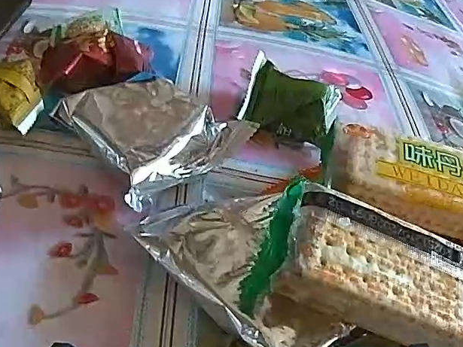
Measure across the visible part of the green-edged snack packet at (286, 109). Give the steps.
Actual size ≈ 3.6 cm
Endpoints: (274, 136), (301, 78)
Apparent size = sqrt((301 - 274)^2 + (136 - 78)^2) = 64 px
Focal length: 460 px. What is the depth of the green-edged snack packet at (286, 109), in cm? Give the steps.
Depth = focal length * actual size / apparent size = 460 * 3.6 / 64 = 25.9 cm
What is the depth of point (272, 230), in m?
0.171
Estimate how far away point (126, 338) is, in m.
0.170
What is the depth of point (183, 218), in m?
0.187
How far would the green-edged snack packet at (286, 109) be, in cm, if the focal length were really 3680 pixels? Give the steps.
Depth = focal length * actual size / apparent size = 3680 * 3.6 / 64 = 207.0 cm
